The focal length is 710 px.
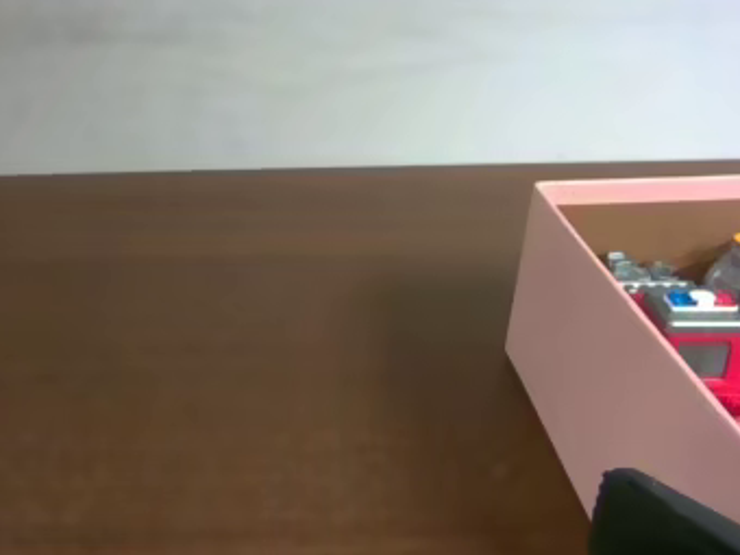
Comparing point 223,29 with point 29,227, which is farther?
point 223,29

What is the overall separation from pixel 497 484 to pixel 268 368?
131 millimetres

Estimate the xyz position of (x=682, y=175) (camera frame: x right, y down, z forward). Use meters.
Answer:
(0.257, -0.086, 0.632)

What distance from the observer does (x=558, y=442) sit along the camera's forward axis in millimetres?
339

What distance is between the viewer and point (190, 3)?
1.781 ft

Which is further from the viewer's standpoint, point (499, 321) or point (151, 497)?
point (499, 321)

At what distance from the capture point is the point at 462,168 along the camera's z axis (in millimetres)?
624

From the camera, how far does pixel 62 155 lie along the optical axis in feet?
1.949

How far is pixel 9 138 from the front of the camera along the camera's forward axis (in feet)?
1.904

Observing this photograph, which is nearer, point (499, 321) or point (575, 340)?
point (575, 340)

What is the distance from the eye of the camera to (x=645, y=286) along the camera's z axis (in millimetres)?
335

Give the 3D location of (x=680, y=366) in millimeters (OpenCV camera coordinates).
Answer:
(92, 27, 230)

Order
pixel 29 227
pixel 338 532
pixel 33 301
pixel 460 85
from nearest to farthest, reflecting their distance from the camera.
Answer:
pixel 338 532, pixel 33 301, pixel 29 227, pixel 460 85

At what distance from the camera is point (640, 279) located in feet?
1.153

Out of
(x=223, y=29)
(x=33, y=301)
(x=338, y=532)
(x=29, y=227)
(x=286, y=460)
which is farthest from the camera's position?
(x=223, y=29)

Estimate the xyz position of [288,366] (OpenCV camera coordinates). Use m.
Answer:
(-0.046, 0.049, 0.385)

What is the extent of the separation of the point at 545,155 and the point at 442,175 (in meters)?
0.098

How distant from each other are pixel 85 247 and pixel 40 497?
232 mm

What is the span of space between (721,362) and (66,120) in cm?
51.4

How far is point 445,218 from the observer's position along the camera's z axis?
541 mm

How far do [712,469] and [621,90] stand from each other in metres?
0.467

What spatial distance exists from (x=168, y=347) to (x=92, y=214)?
0.194m

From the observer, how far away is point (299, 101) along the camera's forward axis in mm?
594
